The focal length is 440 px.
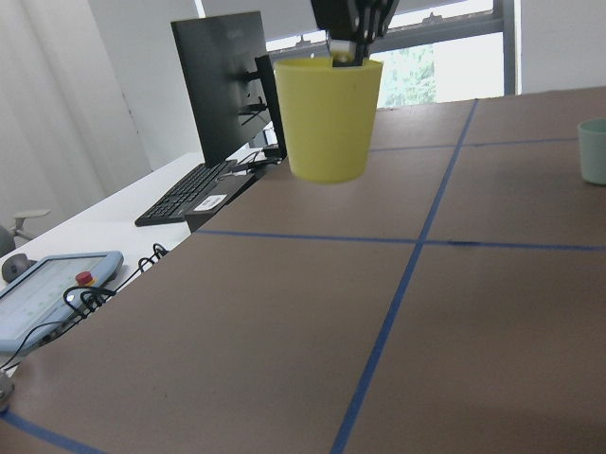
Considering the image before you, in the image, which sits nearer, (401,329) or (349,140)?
(349,140)

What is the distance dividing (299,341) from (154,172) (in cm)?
126.1

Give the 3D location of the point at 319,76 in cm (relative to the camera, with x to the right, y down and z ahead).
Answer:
(1.1, -10.6, 30.4)

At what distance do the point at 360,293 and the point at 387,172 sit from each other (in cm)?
38.0

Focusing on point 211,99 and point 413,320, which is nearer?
point 413,320

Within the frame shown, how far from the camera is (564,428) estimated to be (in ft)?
1.070

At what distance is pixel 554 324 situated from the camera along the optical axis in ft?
1.376

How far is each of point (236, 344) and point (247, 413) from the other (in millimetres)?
99

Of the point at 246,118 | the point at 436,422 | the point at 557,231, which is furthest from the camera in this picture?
the point at 246,118

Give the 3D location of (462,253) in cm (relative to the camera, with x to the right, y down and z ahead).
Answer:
(20.2, 3.1, 55.8)

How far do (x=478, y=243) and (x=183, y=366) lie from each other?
0.392 metres

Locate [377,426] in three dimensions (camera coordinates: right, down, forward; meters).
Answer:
(0.061, 0.162, 0.361)

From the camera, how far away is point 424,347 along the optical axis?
428mm

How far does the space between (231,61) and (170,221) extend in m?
0.429

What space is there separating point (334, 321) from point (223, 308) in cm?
15.0

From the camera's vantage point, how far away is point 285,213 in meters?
0.775

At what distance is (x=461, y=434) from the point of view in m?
0.339

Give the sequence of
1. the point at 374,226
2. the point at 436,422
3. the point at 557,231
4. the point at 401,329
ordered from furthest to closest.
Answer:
the point at 374,226
the point at 557,231
the point at 401,329
the point at 436,422

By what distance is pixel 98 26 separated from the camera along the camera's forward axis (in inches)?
79.60

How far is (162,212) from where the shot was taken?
1158mm

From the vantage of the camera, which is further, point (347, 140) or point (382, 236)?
point (382, 236)

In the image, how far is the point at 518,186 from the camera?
687 millimetres

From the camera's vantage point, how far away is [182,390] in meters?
0.441
